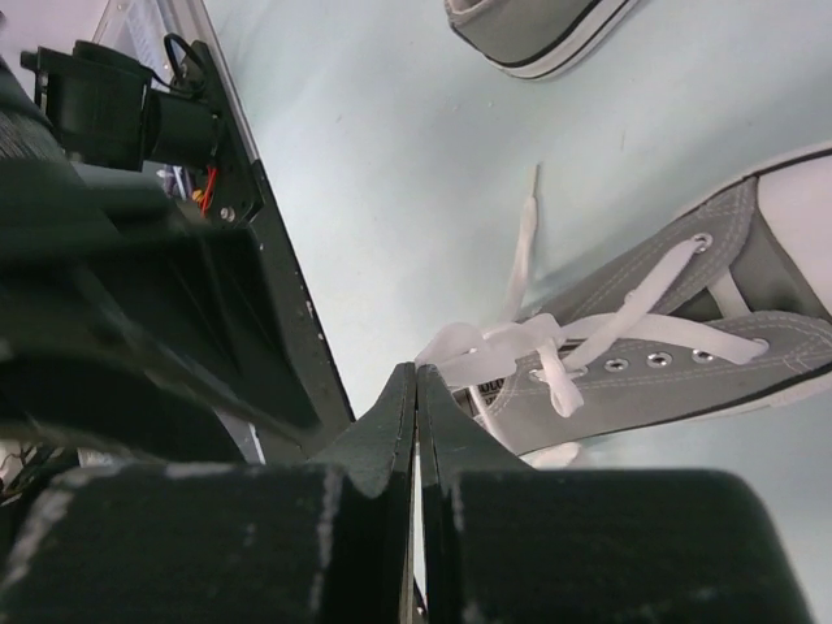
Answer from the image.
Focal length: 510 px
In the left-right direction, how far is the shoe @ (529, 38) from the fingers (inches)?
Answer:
Looks like 2.1 inches right.
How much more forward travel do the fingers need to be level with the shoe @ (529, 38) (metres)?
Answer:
0.179 metres along the approach axis.
